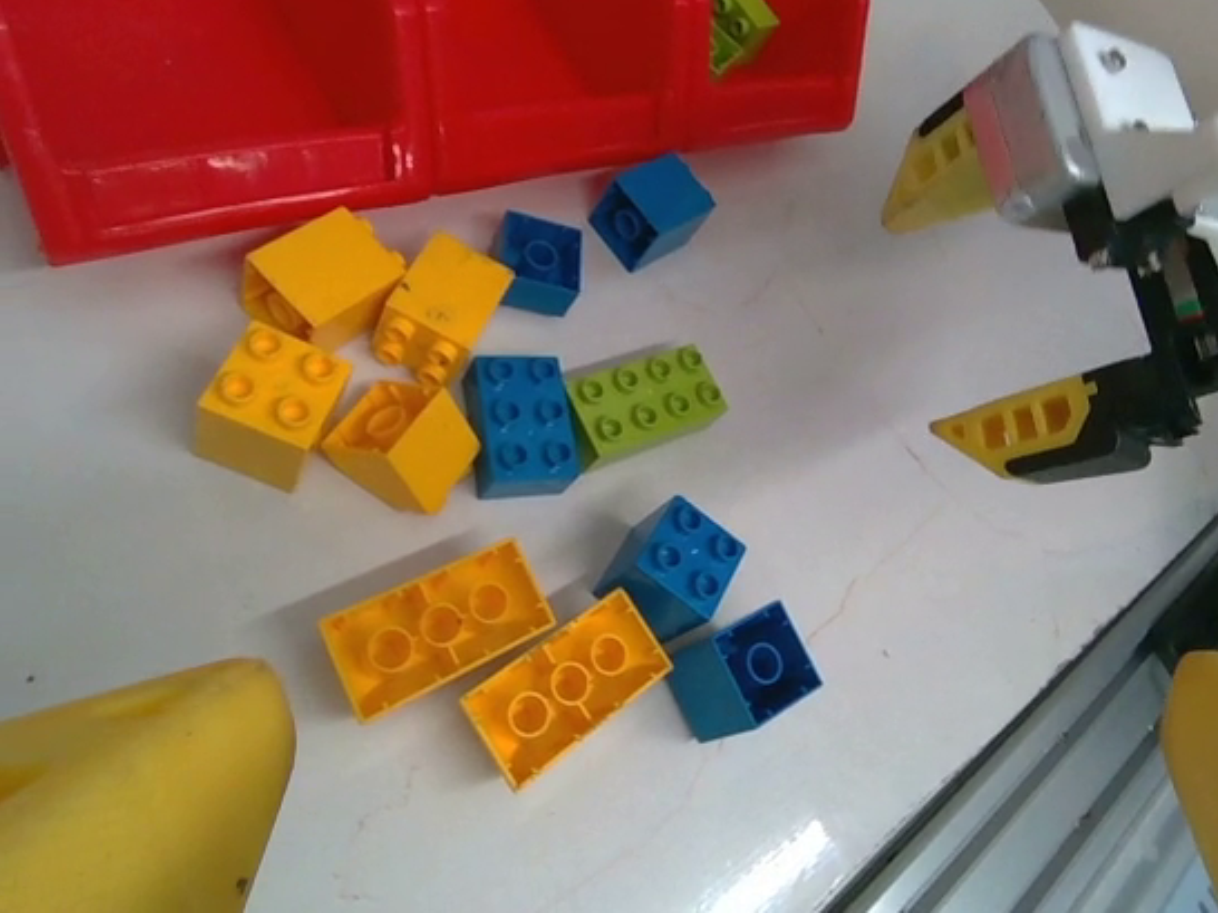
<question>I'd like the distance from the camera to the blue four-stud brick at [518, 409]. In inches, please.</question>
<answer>11.9 in.</answer>
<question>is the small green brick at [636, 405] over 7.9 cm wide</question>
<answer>No.</answer>
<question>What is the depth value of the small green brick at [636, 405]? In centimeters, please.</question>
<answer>33.1 cm.</answer>
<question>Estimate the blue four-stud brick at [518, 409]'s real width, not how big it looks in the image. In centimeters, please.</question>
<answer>3.2 cm.</answer>
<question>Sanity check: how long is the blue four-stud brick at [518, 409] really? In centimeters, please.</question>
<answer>4.8 cm.</answer>
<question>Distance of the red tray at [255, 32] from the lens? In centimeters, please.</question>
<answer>34.5 cm.</answer>
